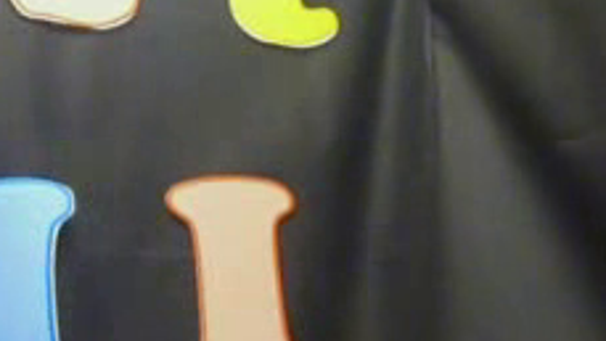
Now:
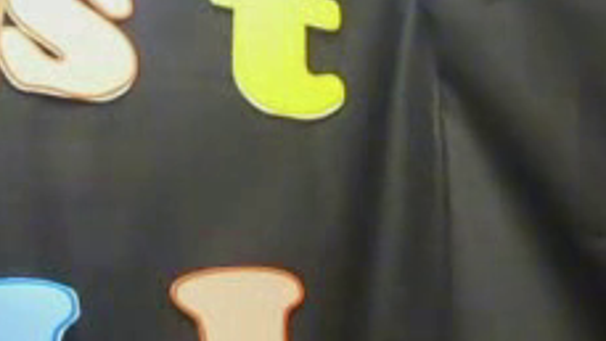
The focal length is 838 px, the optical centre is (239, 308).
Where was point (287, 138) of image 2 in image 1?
[282, 64]
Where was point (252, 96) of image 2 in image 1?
[248, 26]
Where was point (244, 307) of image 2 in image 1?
[236, 214]
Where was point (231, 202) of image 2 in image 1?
[228, 120]
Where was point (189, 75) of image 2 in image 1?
[188, 8]
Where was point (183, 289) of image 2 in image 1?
[177, 195]
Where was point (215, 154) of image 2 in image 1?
[213, 77]
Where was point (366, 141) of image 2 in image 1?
[361, 69]
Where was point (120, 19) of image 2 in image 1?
out of view
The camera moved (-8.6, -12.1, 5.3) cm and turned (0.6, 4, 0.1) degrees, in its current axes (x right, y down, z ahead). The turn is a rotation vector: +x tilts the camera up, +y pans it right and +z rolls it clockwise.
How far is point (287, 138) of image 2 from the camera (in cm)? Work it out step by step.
In image 1: (282, 64)
Lens distortion: too large to triangulate
Estimated depth ≈ 109.3 cm
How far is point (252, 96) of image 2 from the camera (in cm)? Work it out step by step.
In image 1: (248, 26)
Lens distortion: too large to triangulate
Estimated depth ≈ 108.2 cm
